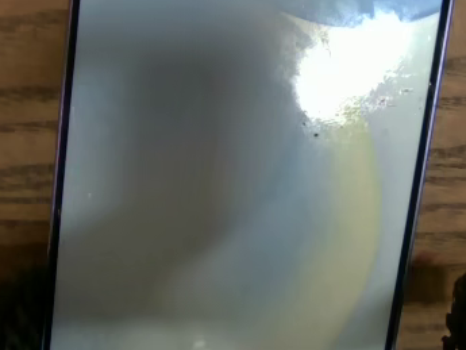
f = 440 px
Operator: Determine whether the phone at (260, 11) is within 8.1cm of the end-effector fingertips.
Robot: yes
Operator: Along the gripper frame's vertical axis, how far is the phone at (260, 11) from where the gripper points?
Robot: 5.7cm up
